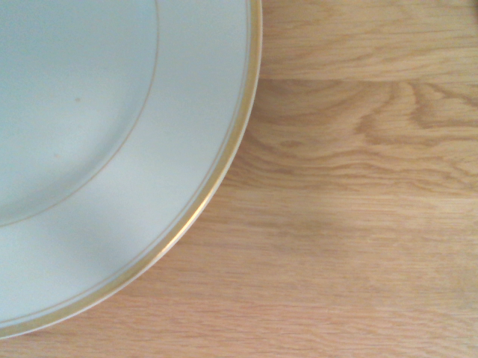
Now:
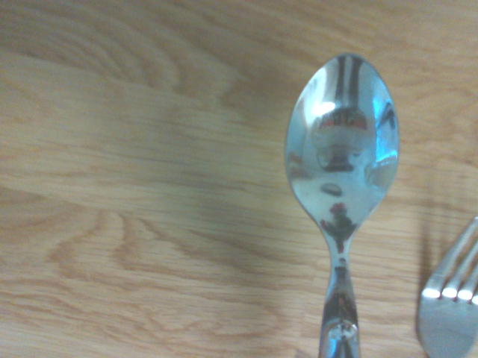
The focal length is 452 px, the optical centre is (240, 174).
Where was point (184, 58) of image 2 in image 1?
out of view
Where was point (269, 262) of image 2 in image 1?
out of view
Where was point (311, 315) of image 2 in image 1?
out of view
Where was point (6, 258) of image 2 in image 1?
[320, 138]
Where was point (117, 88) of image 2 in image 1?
out of view
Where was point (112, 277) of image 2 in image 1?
[413, 138]
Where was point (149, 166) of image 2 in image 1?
[424, 37]
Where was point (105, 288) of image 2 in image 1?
[409, 148]
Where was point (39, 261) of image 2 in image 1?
[348, 135]
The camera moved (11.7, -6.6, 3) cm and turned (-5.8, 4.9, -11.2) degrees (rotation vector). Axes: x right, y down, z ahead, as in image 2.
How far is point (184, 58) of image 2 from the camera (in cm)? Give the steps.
Match in image 1: out of view, so can't triangulate
Depth by eye: about 18.2 cm
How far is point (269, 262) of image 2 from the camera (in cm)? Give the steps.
Match in image 1: out of view, so can't triangulate
Depth by eye: about 18.6 cm
